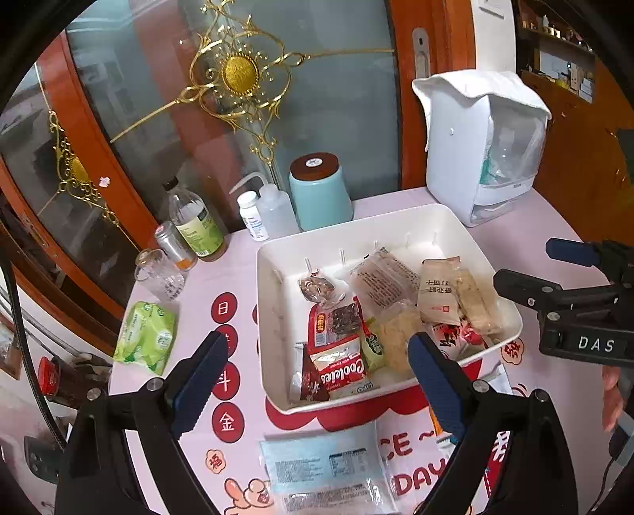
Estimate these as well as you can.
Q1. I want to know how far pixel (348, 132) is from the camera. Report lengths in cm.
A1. 44.7

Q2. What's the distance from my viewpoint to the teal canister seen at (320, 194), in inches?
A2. 15.8

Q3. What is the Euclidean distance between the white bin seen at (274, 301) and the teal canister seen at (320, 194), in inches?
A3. 7.6

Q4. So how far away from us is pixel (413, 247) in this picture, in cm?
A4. 41.1

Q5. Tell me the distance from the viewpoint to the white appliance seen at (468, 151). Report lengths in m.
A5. 0.304

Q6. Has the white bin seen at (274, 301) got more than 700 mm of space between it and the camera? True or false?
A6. false

